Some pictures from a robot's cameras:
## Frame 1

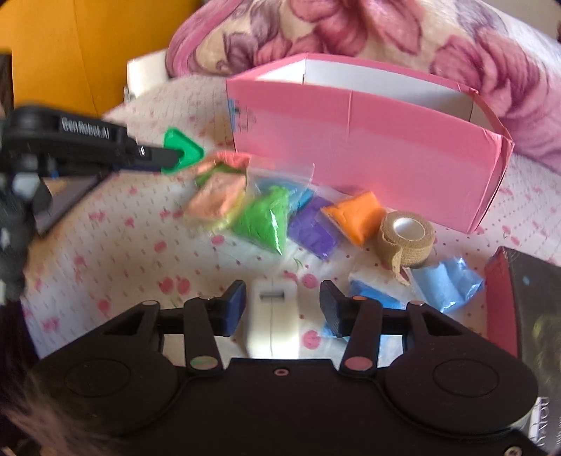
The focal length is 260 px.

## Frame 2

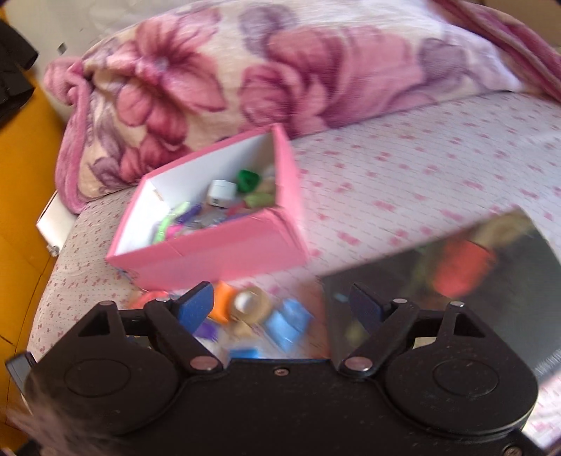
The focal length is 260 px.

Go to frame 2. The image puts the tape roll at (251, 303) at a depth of 11.7 in.
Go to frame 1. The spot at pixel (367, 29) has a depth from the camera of 15.2 in.
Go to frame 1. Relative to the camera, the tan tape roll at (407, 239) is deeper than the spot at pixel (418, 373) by 5.3 in.
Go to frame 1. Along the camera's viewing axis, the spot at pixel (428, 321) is 3.0 in out.
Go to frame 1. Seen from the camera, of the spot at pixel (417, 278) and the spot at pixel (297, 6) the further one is the spot at pixel (297, 6).
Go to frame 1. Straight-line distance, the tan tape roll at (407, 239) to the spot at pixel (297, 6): 22.9 in.
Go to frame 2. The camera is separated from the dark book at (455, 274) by 8.6 in.
